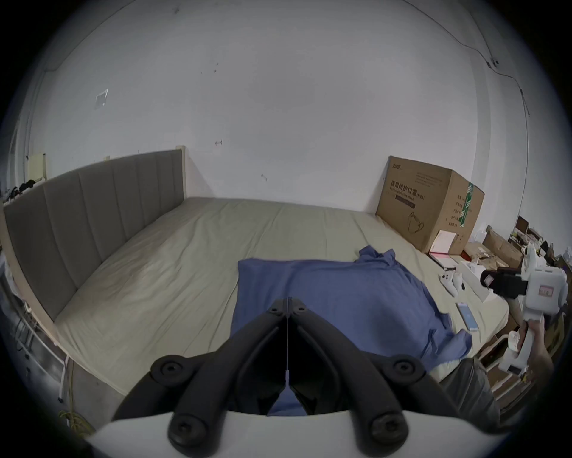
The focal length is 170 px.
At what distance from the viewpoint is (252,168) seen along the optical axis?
1.081 metres

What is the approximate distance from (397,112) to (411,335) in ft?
4.689

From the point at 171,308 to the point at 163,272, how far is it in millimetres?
148

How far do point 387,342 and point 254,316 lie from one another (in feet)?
1.072

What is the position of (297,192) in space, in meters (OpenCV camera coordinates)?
(0.077, -0.261, 1.176)

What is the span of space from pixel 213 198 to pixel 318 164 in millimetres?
767

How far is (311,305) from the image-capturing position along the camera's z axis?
399 mm

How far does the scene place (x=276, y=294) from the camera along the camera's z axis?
423 mm

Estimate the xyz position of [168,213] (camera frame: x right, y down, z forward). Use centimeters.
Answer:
(-66.2, -8.9, 80.7)

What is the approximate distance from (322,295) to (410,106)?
1.548 meters

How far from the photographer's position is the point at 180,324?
0.290 meters

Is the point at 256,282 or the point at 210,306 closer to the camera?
the point at 210,306

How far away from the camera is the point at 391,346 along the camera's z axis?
28.7 cm

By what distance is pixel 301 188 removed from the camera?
116.5 cm

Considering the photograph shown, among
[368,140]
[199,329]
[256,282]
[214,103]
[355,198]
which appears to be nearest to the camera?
[199,329]

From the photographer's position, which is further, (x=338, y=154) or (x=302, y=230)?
(x=338, y=154)

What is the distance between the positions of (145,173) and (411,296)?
1.203m

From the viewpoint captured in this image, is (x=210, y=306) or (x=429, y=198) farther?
(x=429, y=198)

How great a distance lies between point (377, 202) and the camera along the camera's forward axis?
4.103ft

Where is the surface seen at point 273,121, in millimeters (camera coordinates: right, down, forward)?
(-86, -699, 951)

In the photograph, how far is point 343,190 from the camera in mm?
1188

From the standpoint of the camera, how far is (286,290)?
17.28 inches

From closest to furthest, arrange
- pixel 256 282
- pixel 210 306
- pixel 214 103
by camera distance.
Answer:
pixel 210 306
pixel 256 282
pixel 214 103
